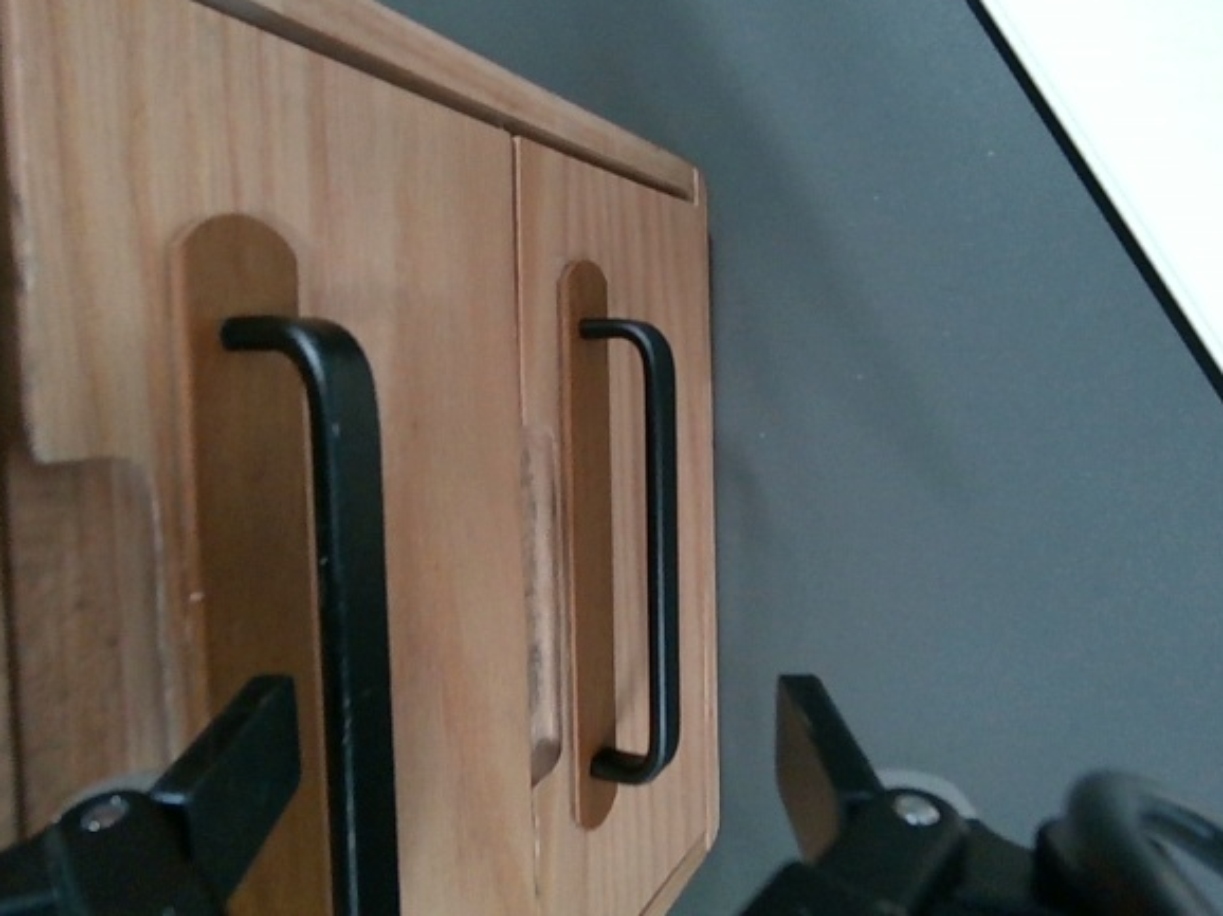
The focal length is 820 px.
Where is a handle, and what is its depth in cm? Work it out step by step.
Pixel: (322, 350)
Edge pixels: (288, 317), (397, 865)
Span in pixels = √((397 − 288)² + (865 − 317)²) = 559 px
Physical span ≈ 10.9 cm
Distance = focal length × physical span ÷ span in pixels = 820 × 10.9 ÷ 559 = 16.0 cm
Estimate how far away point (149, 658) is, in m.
0.152
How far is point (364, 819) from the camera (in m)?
0.151
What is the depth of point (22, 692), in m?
0.135
